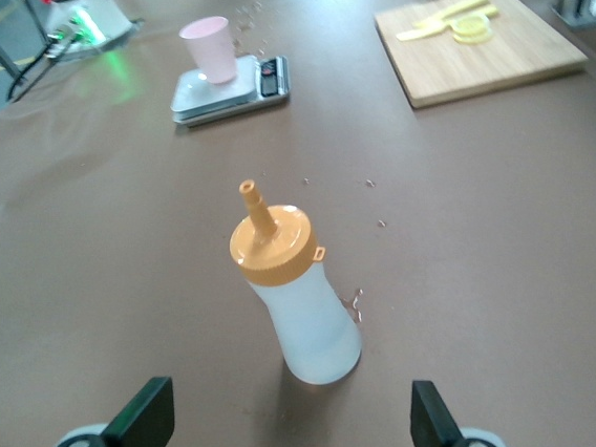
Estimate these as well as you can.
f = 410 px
**Determine whether the pink cup at (207,37) is narrower than 15 cm. Reply YES or NO.**
YES

**So how long's the pink cup at (207,37)? Tell me briefly.**
Tip to tip, the pink cup at (207,37) measures about 10.6 cm.

